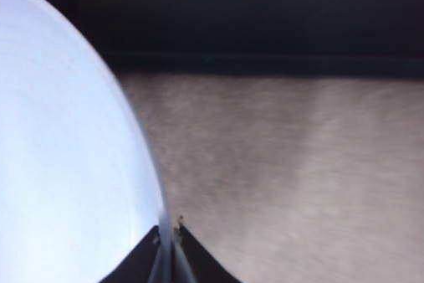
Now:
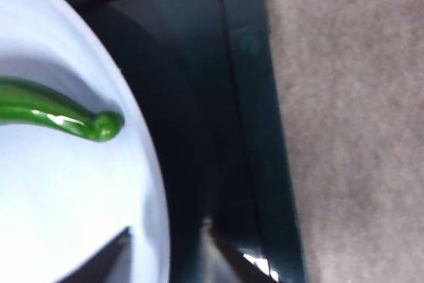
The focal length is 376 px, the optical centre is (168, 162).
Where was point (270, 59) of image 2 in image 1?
out of view
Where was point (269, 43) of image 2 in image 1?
out of view
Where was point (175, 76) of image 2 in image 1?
out of view
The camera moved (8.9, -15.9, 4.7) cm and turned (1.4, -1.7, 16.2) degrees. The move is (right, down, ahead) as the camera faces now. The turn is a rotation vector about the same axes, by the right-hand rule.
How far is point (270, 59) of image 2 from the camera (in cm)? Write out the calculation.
In image 1: out of view, so can't triangulate
Depth ≈ 12.3 cm
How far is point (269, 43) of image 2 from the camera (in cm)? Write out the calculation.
In image 1: out of view, so can't triangulate
Depth ≈ 12.3 cm
